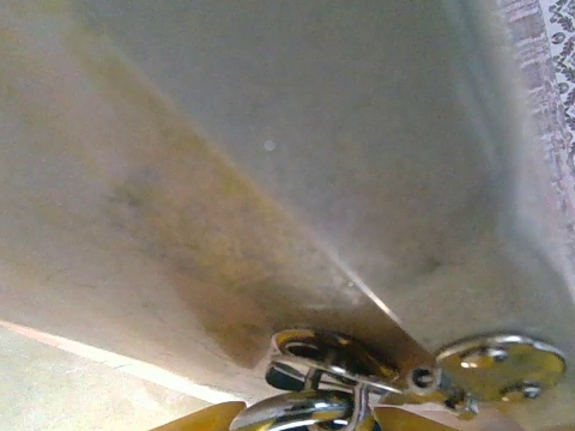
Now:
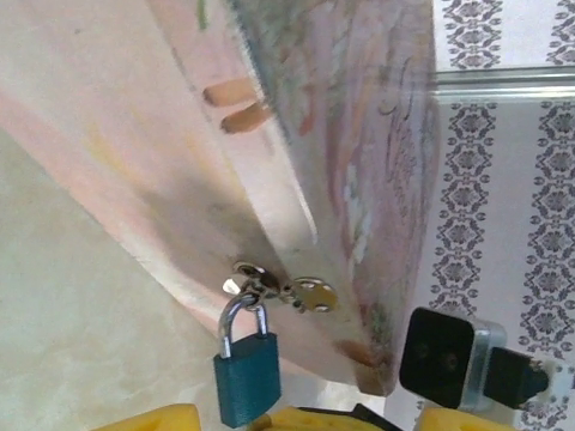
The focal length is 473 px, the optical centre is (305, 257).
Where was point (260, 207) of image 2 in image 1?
moved
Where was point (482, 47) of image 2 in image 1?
out of view
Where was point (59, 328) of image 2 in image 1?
out of view
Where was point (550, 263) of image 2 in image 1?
out of view
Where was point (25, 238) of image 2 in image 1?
out of view
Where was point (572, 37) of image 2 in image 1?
out of view
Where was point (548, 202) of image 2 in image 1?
out of view
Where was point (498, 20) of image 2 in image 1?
out of view
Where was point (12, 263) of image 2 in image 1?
out of view
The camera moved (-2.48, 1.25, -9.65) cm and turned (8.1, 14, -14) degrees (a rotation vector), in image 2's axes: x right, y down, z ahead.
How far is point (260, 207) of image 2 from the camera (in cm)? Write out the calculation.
Match in image 1: it moved, so can't triangulate
Depth by eye ~ 11.7 cm
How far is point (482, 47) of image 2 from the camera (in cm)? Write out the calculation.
Match in image 1: out of view, so can't triangulate
Depth by eye ~ 66.5 cm
